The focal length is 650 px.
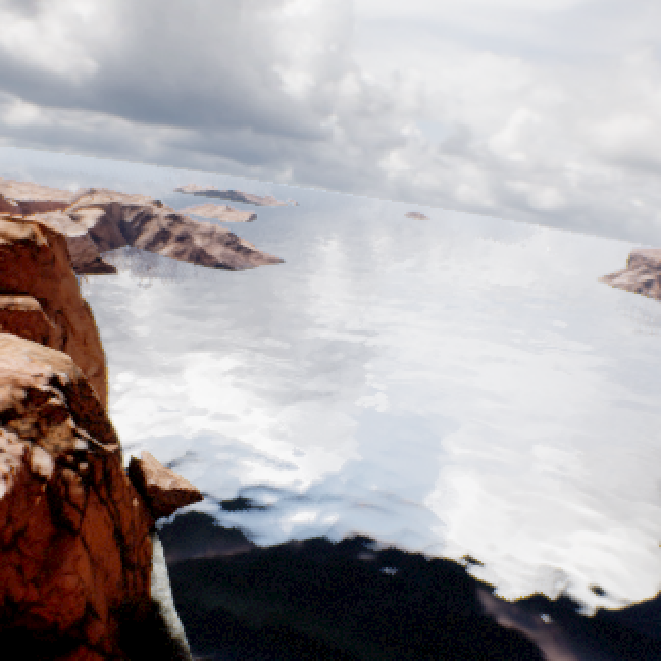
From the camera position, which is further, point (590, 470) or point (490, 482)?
point (590, 470)

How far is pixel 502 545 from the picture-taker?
52.2m

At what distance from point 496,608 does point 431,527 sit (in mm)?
9976

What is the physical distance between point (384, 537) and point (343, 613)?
33.8 ft

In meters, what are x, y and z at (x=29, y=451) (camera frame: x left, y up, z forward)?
(12.91, -5.33, 26.88)

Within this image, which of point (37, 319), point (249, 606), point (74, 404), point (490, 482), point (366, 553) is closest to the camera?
point (74, 404)

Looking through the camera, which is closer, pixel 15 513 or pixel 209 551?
pixel 15 513

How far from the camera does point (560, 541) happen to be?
54.4 metres

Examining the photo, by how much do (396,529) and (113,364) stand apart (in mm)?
42461

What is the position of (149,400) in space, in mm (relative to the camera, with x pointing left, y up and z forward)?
(19529, -7951, 68662)

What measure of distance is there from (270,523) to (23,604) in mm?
27402

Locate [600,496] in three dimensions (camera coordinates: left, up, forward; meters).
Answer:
(-26.21, -16.67, 64.17)

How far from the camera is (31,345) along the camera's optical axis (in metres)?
33.5

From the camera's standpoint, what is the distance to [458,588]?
4558 centimetres

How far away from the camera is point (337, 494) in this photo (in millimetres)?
55769

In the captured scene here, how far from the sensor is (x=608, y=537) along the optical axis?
56.5 meters

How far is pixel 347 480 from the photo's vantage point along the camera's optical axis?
192ft

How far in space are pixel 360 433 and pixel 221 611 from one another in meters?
32.7

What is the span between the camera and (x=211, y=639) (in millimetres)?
36489

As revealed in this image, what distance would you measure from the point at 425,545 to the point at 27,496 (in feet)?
109

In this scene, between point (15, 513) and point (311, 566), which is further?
point (311, 566)

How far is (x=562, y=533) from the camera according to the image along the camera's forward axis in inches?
2197

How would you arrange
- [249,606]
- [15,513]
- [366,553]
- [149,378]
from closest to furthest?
1. [15,513]
2. [249,606]
3. [366,553]
4. [149,378]
